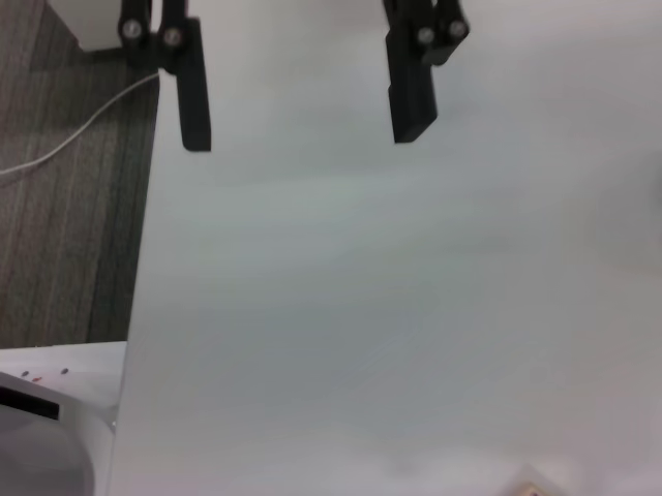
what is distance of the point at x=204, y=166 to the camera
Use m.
~0.311 metres

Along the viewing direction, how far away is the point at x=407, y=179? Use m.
~0.289 metres

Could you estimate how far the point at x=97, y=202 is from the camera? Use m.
~1.359 metres

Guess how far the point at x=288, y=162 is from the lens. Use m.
~0.304 metres

